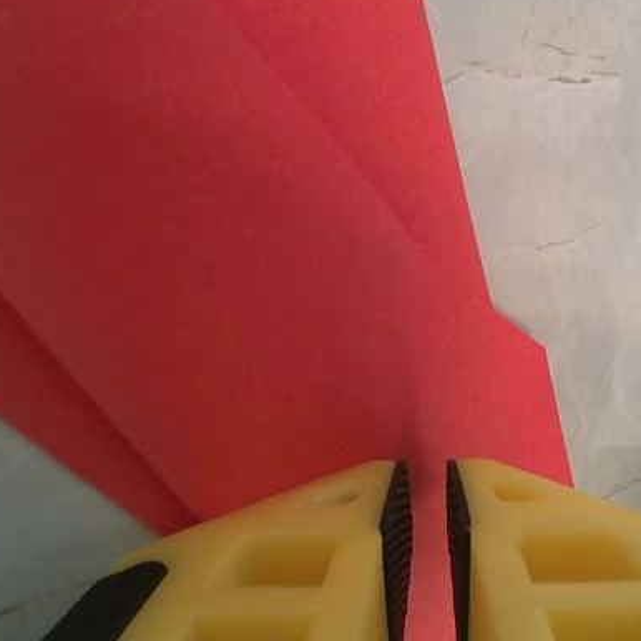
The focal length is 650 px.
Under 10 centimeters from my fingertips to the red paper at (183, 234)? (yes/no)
yes
